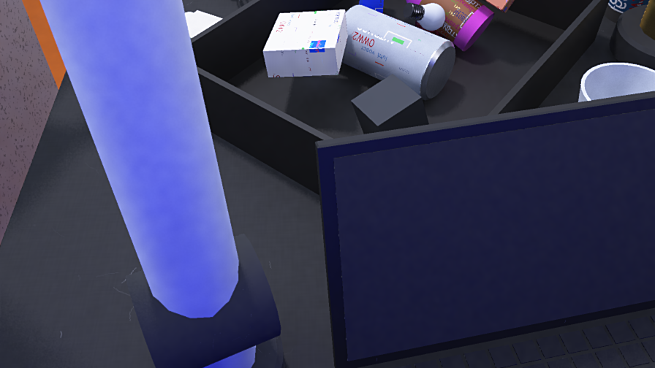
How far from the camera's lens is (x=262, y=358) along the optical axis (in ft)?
1.425

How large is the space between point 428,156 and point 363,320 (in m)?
0.130

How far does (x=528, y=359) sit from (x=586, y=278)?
0.240ft

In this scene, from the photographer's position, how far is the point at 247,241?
38.3 centimetres

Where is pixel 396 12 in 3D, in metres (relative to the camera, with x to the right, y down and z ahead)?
(0.088, -0.219, 0.792)

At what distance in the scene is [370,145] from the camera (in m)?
0.365

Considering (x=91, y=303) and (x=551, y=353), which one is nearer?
(x=551, y=353)

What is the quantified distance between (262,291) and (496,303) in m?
0.182

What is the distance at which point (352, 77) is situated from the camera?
0.701 m

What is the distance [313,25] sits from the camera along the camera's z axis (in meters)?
0.628

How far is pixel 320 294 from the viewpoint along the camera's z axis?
511 mm

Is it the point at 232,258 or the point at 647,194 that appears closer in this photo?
the point at 232,258

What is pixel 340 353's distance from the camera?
17.46 inches

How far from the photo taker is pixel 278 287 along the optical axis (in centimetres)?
51.6

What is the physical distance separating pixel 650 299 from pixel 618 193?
4.55 inches

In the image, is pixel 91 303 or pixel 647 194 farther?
pixel 91 303

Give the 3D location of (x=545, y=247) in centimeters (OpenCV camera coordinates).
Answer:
(15.2, 4.4, 43.2)
